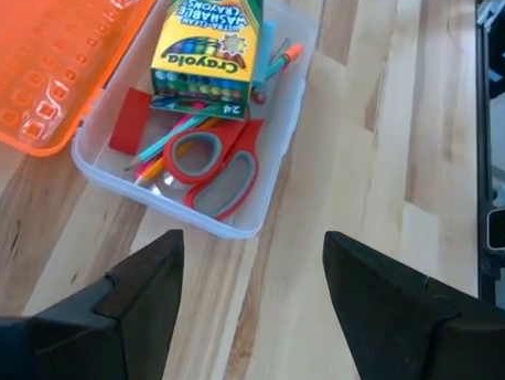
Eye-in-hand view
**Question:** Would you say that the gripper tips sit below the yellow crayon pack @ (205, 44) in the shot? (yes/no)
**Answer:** yes

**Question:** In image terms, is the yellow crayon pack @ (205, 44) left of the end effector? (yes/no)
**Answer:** yes

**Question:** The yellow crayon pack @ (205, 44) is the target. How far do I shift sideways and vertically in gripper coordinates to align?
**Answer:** 2.8 centimeters left; 6.4 centimeters up

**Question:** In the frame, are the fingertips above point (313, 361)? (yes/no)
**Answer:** yes

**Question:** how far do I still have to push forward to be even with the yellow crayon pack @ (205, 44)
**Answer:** 18.7 centimeters

